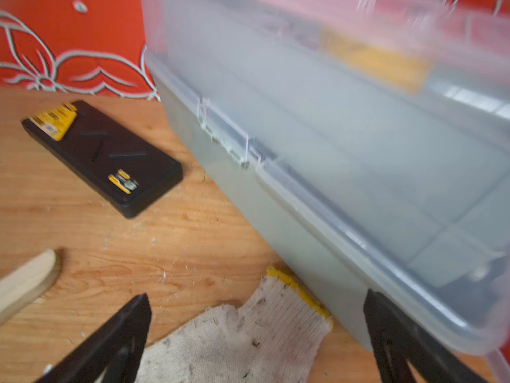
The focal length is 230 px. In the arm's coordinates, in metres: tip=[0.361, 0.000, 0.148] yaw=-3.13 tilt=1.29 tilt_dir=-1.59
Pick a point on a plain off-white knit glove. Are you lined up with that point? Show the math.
Plain off-white knit glove: pixel (238, 339)
Where the gripper would land if lowered vertically: (241, 368)
Offset right in the picture: about -0.004 m
Offset up in the picture: about 0.018 m
Picture right, in the arm's axes = (cos(yaw), sin(yaw)) = (cos(-3.13), sin(-3.13)) = (-1.000, -0.012)
Picture up, in the arm's axes = (-sin(yaw), cos(yaw)) = (0.012, -1.000)
Move = offset right * picture right + offset up * picture up = -0.004 * (-1.000, -0.012) + 0.018 * (0.012, -1.000) = (0.004, -0.018) m
Target = tip + move = (0.361, 0.000) + (0.004, -0.018) = (0.365, -0.018) m
Length of the move = sqrt(0.004^2 + (-0.018)^2) = 0.018 m
Lined up (within 0.02 m)? 0.018 < 0.02, so yes
